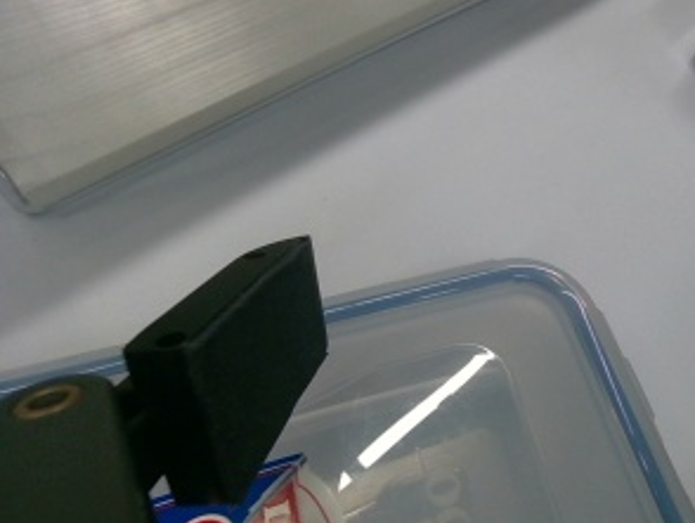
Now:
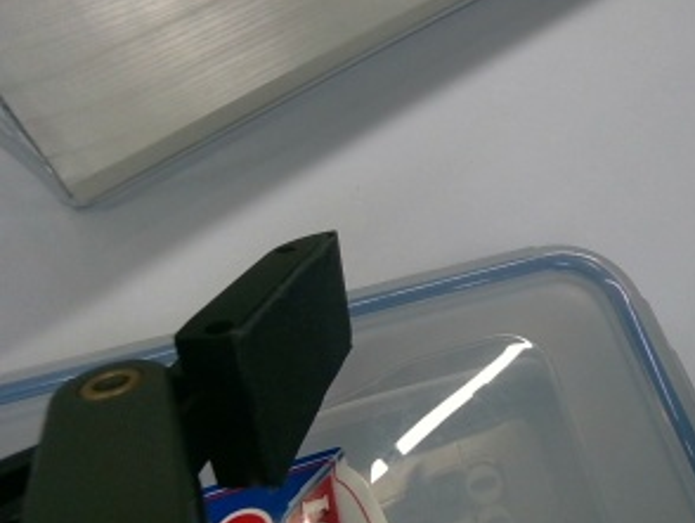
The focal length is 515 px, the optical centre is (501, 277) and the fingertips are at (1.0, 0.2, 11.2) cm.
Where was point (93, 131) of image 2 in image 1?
[51, 137]
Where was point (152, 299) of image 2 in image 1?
[110, 308]
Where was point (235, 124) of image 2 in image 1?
[200, 133]
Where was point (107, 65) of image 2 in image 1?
[67, 70]
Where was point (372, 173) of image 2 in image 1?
[339, 185]
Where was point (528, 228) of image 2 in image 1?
[489, 241]
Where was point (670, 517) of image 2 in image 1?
[621, 519]
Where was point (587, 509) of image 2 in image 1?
[543, 513]
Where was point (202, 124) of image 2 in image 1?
[166, 133]
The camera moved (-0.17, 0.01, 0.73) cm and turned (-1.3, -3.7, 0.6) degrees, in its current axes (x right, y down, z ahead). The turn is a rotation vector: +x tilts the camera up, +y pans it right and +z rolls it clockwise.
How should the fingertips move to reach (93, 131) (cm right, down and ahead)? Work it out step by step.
Match in image 1: (51, 137)
Lens distortion: small
Without the rotation = (51, 137) rotated by (1.3, 3.7, -0.6) degrees = (103, 136)
Shift in x = 103 - 93 = 10 px
Pixels from centre = 103 - 501 = -398 px
Depth = (focal length · move right - pixels from centre · move ahead) / shift = (515 · (-0.17) - (-398) · 0.73) / 10 = (-87.55 - (-290.54)) / 10 = 202.99 / 10 = 20.3 cm
Right of the camera ≈ -16.3 cm
Down from the camera ≈ -5.8 cm
Offset = (right, down, depth) - fingertips = (-16.3, -5.8, 20.3) - (1.0, 0.2, 11.2) = (-17.3, -6.0, 9.1) cm
Between the fingers? no
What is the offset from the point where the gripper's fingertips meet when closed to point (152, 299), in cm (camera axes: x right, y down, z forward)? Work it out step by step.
Match in image 1: (110, 308)
Lens distortion: small, but the parallax is too slight for a reliable depth
Depth ≈ 19.0 cm
Right of the camera = (x - centre x) · depth / focal length = (152 - 501) · 19.0 / 515 = -12.9 cm
Down from the camera = (y - centre y) · depth / focal length = (299 - 277) · 19.0 / 515 = 0.8 cm
Offset = (right, down, depth) - fingertips = (-12.9, 0.8, 19.0) - (1.0, 0.2, 11.2) = (-13.9, 0.6, 7.8) cm
Between the fingers? no
